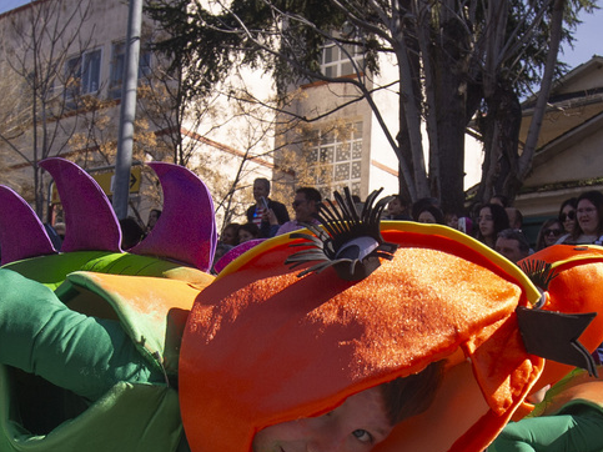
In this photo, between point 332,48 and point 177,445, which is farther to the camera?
point 332,48

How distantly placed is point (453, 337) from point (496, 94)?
7359mm

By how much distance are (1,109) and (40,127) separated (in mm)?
1721

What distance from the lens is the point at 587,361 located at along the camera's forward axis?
5.26 feet

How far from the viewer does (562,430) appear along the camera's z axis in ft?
13.7

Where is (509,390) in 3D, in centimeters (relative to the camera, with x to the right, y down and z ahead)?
(36, 29, 173)

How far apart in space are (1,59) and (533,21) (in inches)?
537

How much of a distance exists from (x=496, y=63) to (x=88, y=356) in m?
7.23

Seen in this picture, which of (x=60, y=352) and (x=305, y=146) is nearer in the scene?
(x=60, y=352)

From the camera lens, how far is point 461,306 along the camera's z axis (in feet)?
5.34

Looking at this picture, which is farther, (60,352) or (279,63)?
(279,63)

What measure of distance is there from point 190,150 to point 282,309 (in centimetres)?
1502

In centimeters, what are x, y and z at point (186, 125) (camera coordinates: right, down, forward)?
(-220, -190, 1871)

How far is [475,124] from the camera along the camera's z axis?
10873 millimetres

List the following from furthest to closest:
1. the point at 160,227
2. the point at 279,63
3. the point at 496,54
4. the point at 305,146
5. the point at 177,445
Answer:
the point at 305,146
the point at 279,63
the point at 496,54
the point at 160,227
the point at 177,445

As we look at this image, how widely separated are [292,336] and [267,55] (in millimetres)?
11814

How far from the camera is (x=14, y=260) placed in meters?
2.56

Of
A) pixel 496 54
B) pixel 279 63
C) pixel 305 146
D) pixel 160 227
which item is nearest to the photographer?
pixel 160 227

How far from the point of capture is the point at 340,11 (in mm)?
12124

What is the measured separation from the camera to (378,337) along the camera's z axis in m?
1.62

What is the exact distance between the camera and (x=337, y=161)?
21804mm

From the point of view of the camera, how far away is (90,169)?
15.0 meters

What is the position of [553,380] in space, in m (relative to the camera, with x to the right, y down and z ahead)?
(0.48, 0.30, 1.93)
